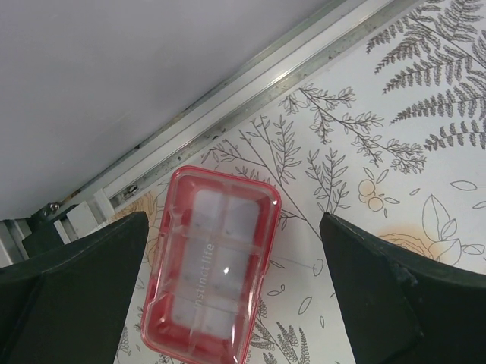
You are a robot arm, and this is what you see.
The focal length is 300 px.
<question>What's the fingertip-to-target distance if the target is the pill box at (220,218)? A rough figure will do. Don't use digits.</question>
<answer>four centimetres</answer>
